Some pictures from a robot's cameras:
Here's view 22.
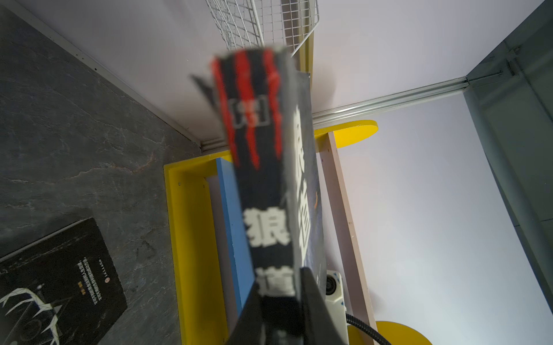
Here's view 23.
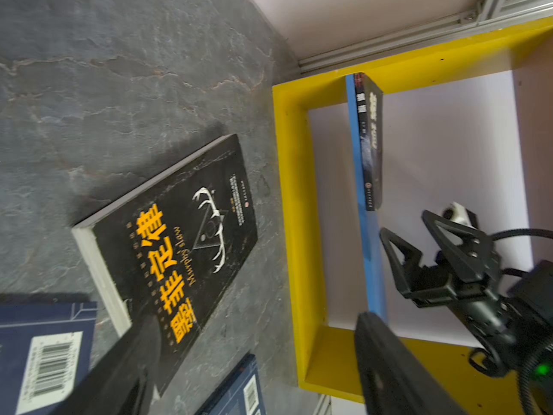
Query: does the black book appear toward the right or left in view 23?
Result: left
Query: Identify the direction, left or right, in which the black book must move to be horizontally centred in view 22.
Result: right
